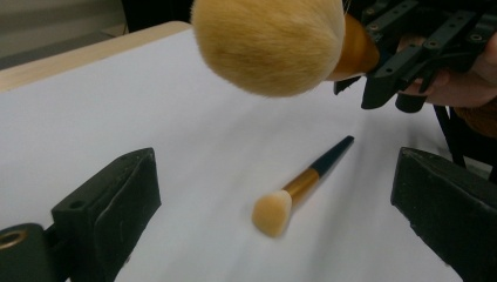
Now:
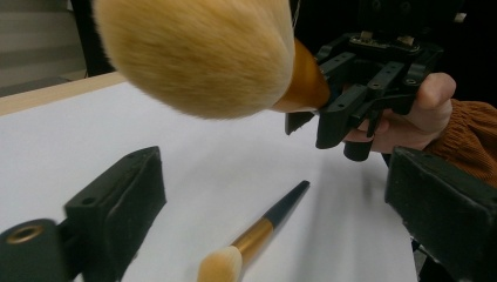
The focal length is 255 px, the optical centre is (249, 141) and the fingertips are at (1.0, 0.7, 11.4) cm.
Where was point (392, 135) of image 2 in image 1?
[452, 87]
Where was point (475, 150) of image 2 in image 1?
out of view
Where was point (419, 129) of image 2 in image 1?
[485, 81]
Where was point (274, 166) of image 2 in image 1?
[319, 120]
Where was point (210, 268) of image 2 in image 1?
[264, 207]
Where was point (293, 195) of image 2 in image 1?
[337, 150]
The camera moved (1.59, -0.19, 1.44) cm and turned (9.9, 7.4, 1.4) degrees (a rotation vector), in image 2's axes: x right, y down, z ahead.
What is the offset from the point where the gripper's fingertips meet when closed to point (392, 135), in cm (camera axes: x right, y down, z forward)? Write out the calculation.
In image 1: (452, 87)
Lens distortion: small
Without the rotation = (452, 87) rotated by (-9.9, -7.4, -1.4) degrees = (399, 130)
Shift in x = 399 - 392 = 7 px, too small to triangulate
Depth by eye: about 21.4 cm
Right of the camera = (x - centre x) * depth / focal length = (392 - 249) * 21.4 / 255 = 12.0 cm
Down from the camera = (y - centre y) * depth / focal length = (135 - 141) * 21.4 / 255 = -0.5 cm
Offset = (right, down, depth) - fingertips = (12.0, -0.5, 21.4) - (1.0, 0.7, 11.4) = (11.0, -1.2, 10.0) cm
Between the fingers? no
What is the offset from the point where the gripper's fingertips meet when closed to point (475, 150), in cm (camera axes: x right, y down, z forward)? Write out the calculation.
In image 1: out of view, so can't triangulate
Depth by eye: about 24.4 cm
Right of the camera: about 21.9 cm
Down from the camera: about 0.9 cm
Offset = (right, down, depth) - fingertips = (21.9, 0.9, 24.4) - (1.0, 0.7, 11.4) = (20.9, 0.2, 13.0) cm
Between the fingers? no
